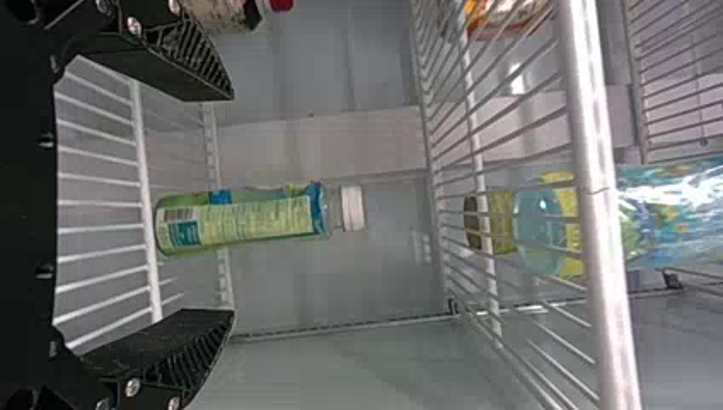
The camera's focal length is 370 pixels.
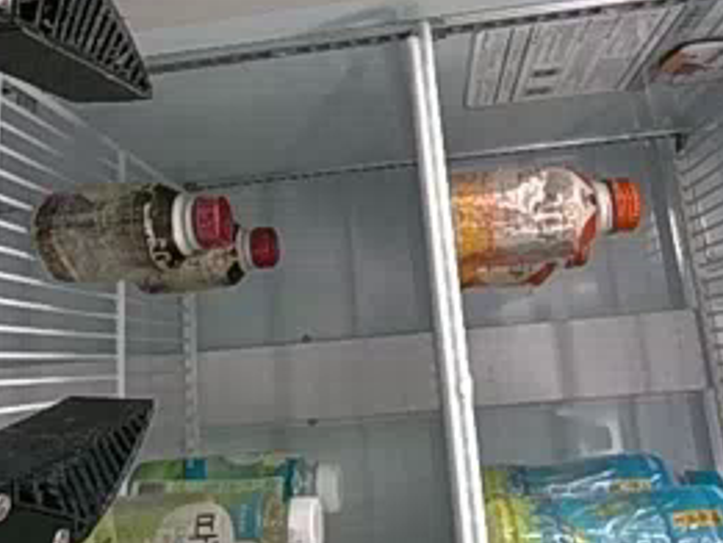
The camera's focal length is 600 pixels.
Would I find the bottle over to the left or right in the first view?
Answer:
left
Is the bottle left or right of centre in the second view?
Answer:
left
